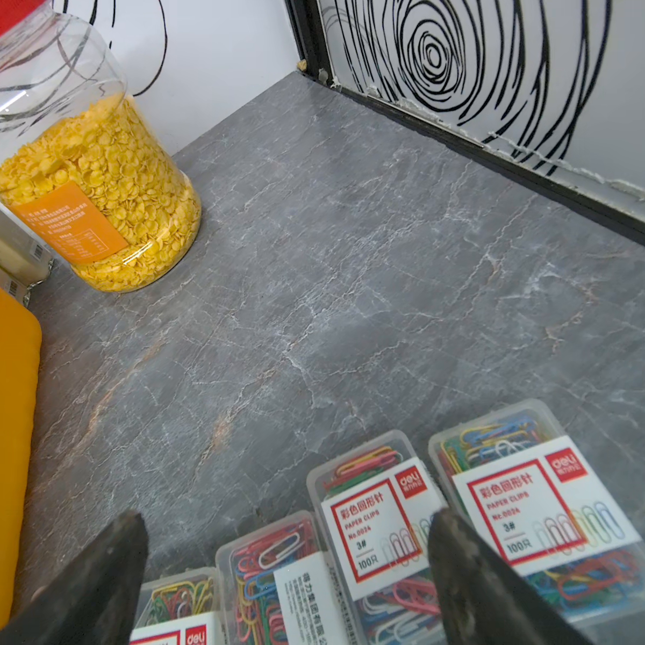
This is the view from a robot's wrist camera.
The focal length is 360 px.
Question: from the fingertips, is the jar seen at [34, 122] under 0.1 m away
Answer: No

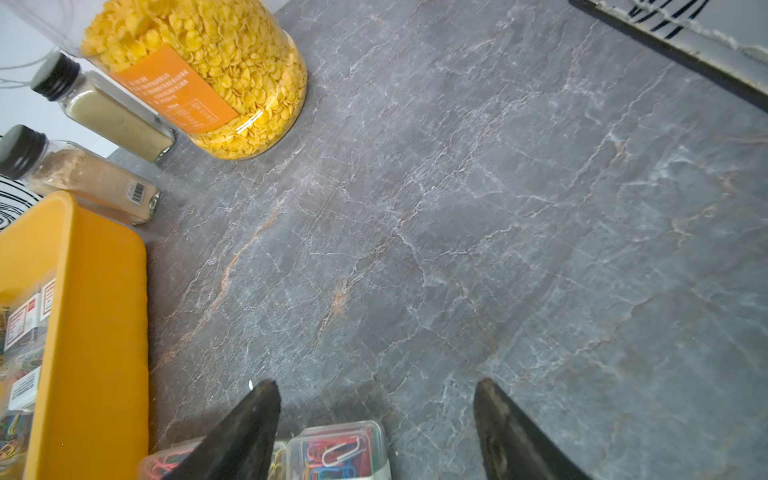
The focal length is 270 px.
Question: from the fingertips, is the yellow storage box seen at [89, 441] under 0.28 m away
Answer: Yes

